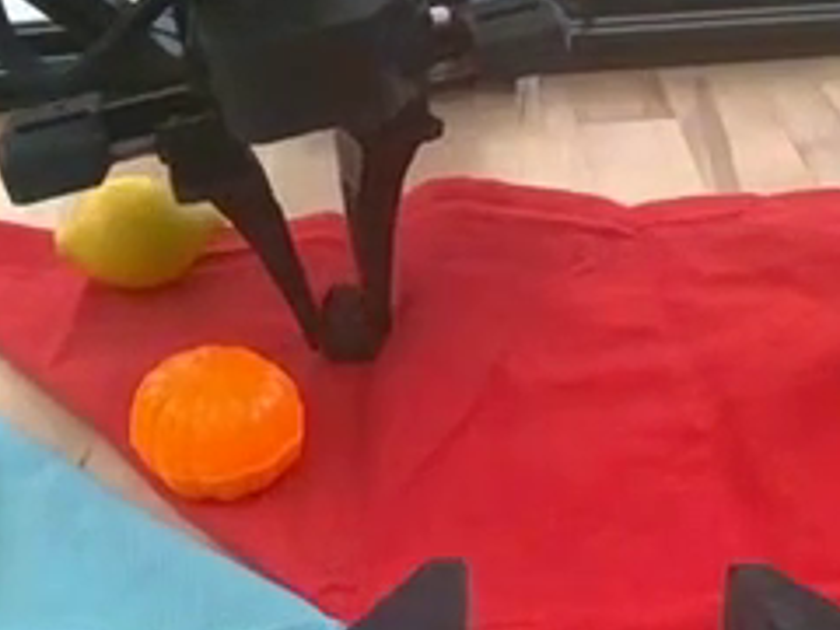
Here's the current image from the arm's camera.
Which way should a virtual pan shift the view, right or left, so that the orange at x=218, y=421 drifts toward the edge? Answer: right
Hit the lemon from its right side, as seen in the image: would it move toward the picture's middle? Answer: no
